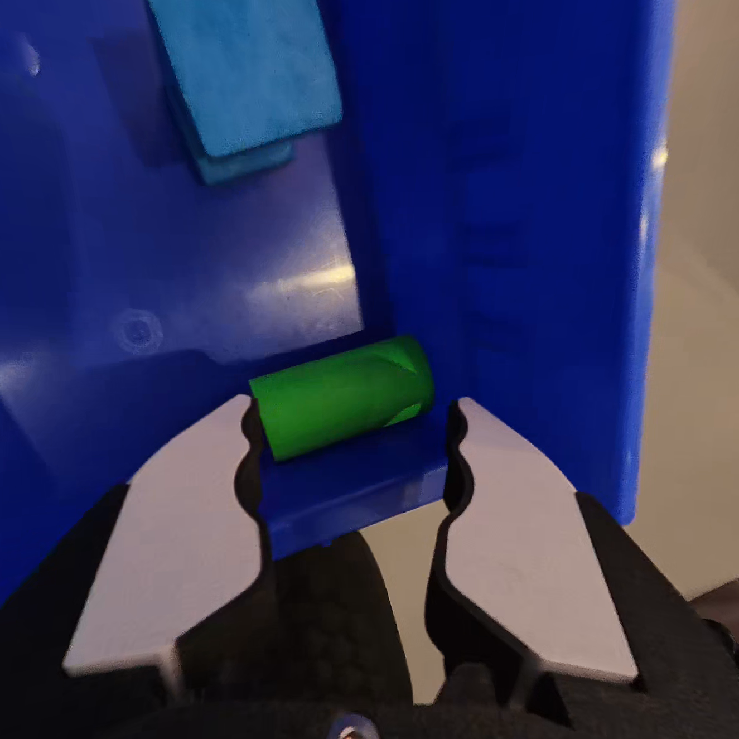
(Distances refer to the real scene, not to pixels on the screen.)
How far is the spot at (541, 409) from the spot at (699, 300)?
16.8cm
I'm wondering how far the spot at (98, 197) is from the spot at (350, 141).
8.2cm
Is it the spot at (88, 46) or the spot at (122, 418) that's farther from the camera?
the spot at (122, 418)
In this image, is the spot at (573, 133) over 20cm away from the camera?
no
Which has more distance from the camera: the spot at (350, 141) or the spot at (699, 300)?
the spot at (699, 300)
